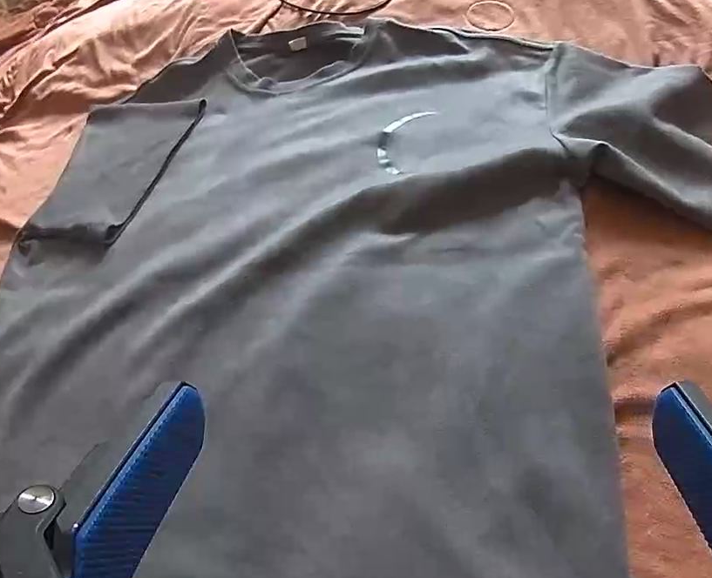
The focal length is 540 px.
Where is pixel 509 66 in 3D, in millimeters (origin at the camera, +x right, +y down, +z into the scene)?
(165, -244, 557)

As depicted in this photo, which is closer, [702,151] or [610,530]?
[610,530]

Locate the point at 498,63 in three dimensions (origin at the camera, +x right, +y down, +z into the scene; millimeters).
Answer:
(154, -248, 559)

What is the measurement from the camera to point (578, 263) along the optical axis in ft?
1.376

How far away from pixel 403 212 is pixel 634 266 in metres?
0.199

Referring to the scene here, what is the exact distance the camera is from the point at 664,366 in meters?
0.357

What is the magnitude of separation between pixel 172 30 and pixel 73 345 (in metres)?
0.491

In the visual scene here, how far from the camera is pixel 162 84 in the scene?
0.650 meters

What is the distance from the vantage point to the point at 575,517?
31.7cm

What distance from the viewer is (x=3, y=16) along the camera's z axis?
0.900m

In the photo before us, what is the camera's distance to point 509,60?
0.559m

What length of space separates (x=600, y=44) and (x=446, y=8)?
20.0cm

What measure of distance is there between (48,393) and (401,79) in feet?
1.571

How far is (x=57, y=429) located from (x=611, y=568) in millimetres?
440

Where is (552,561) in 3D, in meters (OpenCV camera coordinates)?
(0.119, 0.180, 0.311)

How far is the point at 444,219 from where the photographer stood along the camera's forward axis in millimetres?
464

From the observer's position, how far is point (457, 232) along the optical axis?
46.0 cm

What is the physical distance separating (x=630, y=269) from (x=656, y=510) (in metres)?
0.196

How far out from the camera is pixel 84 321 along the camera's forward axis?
18.76 inches

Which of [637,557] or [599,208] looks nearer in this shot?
[637,557]
